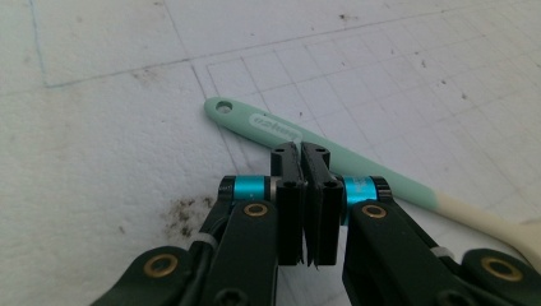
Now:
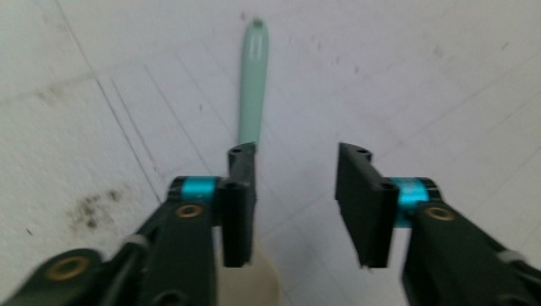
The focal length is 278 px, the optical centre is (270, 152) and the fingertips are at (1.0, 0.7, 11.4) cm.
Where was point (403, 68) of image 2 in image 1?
[517, 101]
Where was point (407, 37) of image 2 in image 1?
[521, 66]
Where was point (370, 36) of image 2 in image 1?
[479, 59]
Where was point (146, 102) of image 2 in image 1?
[242, 99]
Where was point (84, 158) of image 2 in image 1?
[178, 153]
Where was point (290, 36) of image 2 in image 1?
[392, 48]
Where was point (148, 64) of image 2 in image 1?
[245, 57]
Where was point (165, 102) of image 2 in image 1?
[262, 102]
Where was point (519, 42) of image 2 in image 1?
out of view
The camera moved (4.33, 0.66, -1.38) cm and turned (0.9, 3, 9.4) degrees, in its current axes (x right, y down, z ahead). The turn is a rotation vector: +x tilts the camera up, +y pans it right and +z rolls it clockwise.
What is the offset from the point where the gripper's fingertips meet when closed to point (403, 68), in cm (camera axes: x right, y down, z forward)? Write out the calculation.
In image 1: (517, 101)
Lens distortion: small
With the camera's turn undone = (517, 101) rotated by (-0.9, -3, -9.4) degrees = (481, 71)
Disparity in x = 481 - 403 = 78 px
Pixels from centre = 481 - 270 = 211 px
Depth = (focal length × move right - pixels from centre × move ahead) / disparity = (278 × 4.33 - 211 × (-1.38)) / 78 = (1203.74 - (-291.18)) / 78 = 1494.92 / 78 = 19.2 cm
Right of the camera = (x - centre x) × depth / focal length = (403 - 270) × 19.2 / 278 = 9.2 cm
Down from the camera = (y - centre y) × depth / focal length = (68 - 152) × 19.2 / 278 = -5.8 cm
From the fingertips = (right, down, depth) - fingertips = (9.2, -5.8, 19.2) - (1.0, 0.7, 11.4) = (8.2, -6.5, 7.8) cm
Would the fingertips close on that exact spot? no
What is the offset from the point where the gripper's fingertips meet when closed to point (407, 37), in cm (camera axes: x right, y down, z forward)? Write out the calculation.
In image 1: (521, 66)
Lens distortion: small
With the camera's turn undone = (521, 66) rotated by (-0.9, -3, -9.4) degrees = (479, 38)
Disparity in x = 479 - 407 = 72 px
Pixels from centre = 479 - 270 = 209 px
Depth = (focal length × move right - pixels from centre × move ahead) / disparity = (278 × 4.33 - 209 × (-1.38)) / 72 = (1203.74 - (-288.42)) / 72 = 1492.16 / 72 = 20.7 cm
Right of the camera ≈ 10.3 cm
Down from the camera ≈ -8.7 cm
From the fingertips = (right, down, depth) - fingertips = (10.3, -8.7, 20.7) - (1.0, 0.7, 11.4) = (9.3, -9.4, 9.3) cm
Would the fingertips close on that exact spot? no
